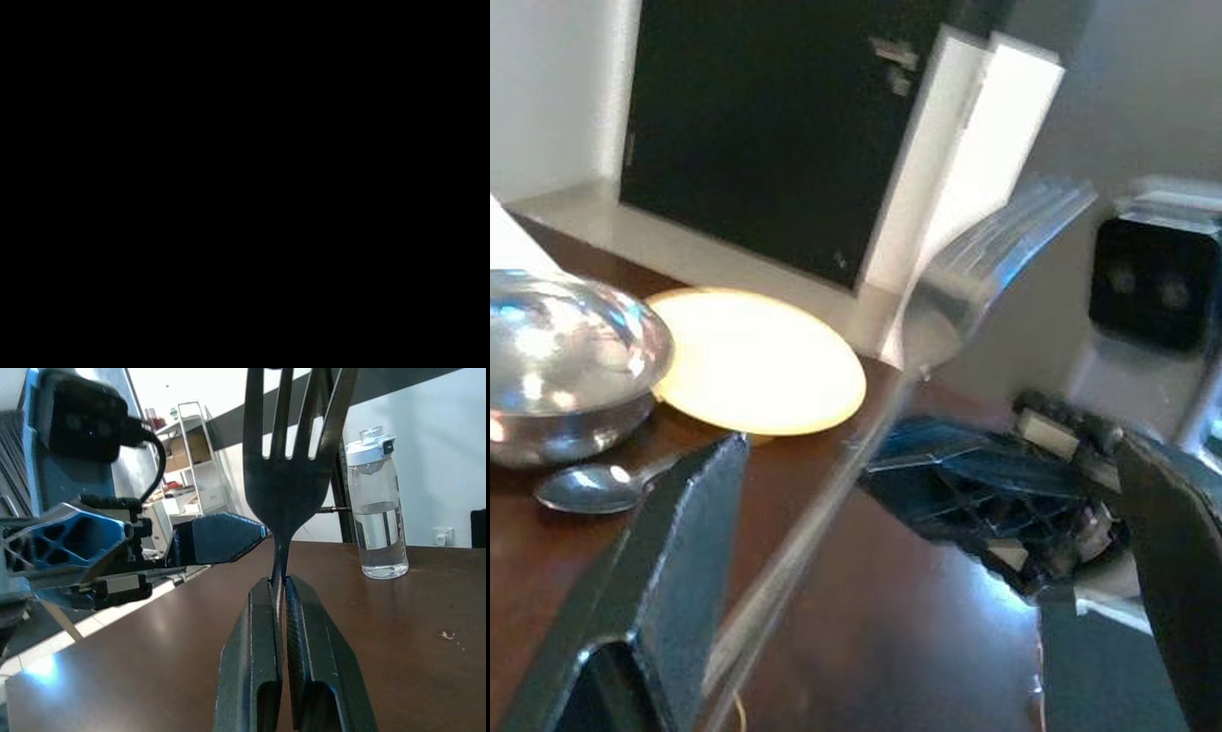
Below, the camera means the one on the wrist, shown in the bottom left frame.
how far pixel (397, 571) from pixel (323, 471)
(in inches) 16.7 in
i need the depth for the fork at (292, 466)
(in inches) 4.4 in
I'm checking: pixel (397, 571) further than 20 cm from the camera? yes
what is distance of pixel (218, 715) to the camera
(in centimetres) 6.3 cm
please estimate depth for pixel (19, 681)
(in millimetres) 545 mm
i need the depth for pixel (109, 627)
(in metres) 0.657 m
